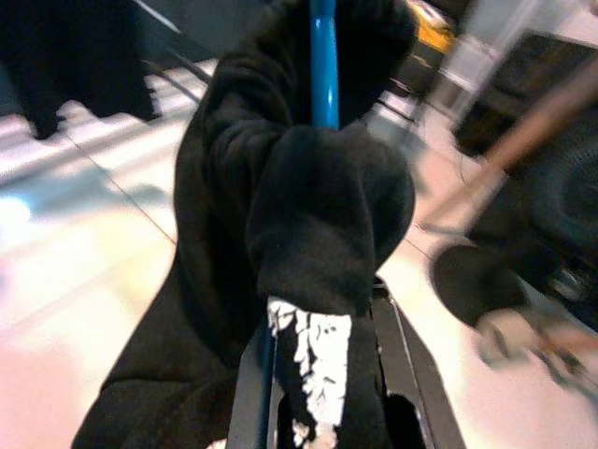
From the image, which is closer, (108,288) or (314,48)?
(314,48)

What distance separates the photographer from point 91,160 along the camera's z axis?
1.13 metres

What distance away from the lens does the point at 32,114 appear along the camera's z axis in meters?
0.76

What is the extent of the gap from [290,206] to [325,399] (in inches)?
1.41

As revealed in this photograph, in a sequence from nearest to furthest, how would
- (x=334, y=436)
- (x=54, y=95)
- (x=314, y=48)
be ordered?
1. (x=334, y=436)
2. (x=314, y=48)
3. (x=54, y=95)

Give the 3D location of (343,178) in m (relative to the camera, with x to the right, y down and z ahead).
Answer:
(0.008, -0.008, 0.070)

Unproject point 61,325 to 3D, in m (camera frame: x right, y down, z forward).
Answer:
(-0.499, 0.212, 0.784)

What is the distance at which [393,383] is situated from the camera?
6.8 cm

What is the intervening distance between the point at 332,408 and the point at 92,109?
915mm

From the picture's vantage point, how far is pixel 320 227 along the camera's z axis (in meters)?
0.07

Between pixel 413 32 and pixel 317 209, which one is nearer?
pixel 317 209

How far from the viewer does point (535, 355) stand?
3.146 ft

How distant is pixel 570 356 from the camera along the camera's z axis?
0.91 meters

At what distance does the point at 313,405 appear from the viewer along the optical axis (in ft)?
0.22

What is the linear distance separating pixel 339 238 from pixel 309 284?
1.0 cm

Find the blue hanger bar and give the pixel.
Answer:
(323, 57)

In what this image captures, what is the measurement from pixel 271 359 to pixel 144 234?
1.00 meters

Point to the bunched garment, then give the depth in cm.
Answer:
(318, 205), 7.2 cm

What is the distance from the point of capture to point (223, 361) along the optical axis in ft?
0.35
